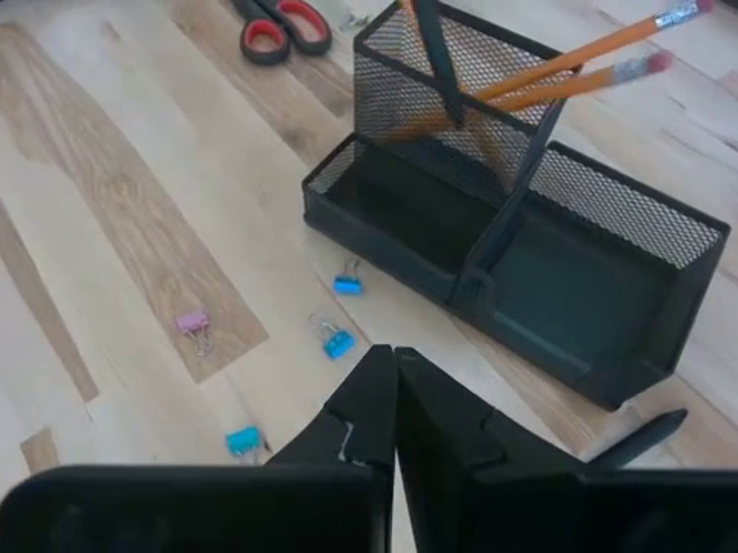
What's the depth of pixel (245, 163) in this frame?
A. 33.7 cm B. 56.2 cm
A
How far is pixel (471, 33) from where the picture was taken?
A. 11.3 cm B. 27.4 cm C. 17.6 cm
B
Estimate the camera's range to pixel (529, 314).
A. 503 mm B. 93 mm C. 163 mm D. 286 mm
D
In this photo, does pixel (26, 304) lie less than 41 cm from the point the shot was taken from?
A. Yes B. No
A
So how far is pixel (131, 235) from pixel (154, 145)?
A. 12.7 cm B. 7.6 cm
B
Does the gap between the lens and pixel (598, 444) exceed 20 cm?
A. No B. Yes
B
